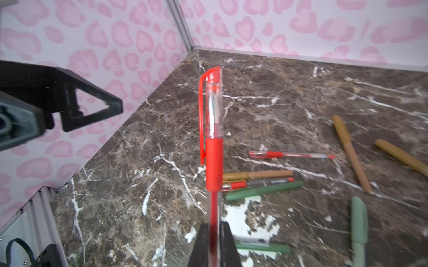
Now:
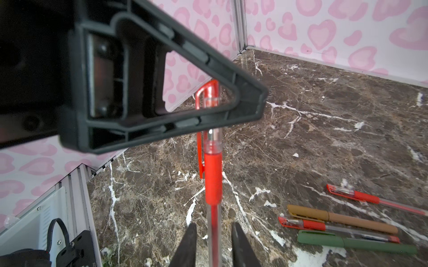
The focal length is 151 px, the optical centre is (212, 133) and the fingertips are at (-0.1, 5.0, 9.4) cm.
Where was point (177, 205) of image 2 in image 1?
[134, 199]
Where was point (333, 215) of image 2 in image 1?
[251, 173]
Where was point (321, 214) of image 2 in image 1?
[242, 175]
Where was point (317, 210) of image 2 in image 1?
[240, 173]
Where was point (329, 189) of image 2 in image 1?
[250, 154]
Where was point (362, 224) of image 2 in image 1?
[271, 174]
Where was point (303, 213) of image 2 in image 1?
[231, 177]
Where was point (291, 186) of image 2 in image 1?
[225, 159]
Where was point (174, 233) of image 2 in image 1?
[133, 223]
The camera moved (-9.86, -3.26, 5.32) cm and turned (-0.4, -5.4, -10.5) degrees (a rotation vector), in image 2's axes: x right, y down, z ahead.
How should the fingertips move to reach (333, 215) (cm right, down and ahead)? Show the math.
In image 1: (251, 173)
Lens distortion: small
Without the rotation = (251, 173) rotated by (0.4, 5.4, 10.5) degrees = (258, 181)
Parallax in x = 258 - 333 = -75 px
Pixels from centre = 258 - 212 = 46 px
Depth = (focal length · move right - pixels from centre · move ahead) / parallax = (151 · (-9.86) - 46 · 5.32) / (-75) = (-1488.86 - 244.72) / (-75) = -1733.58 / (-75) = 23.1 cm
Right of the camera ≈ 18.6 cm
Down from the camera ≈ 11.8 cm
Offset = (right, down, depth) - fingertips = (18.6, 11.8, 23.1) - (-0.1, 5.0, 9.4) = (18.7, 6.8, 13.7) cm
Between the fingers? no
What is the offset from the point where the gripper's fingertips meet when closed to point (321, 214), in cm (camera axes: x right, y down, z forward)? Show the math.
In image 1: (242, 175)
Lens distortion: small
Without the rotation = (242, 175) rotated by (0.4, 5.4, 10.5) degrees = (249, 181)
Parallax in x = 249 - 321 = -72 px
Pixels from centre = 249 - 212 = 37 px
Depth = (focal length · move right - pixels from centre · move ahead) / parallax = (151 · (-9.86) - 37 · 5.32) / (-72) = (-1488.86 - 196.84) / (-72) = -1685.7 / (-72) = 23.4 cm
Right of the camera ≈ 16.9 cm
Down from the camera ≈ 11.8 cm
Offset = (right, down, depth) - fingertips = (16.9, 11.8, 23.4) - (-0.1, 5.0, 9.4) = (17.0, 6.8, 14.0) cm
Between the fingers? no
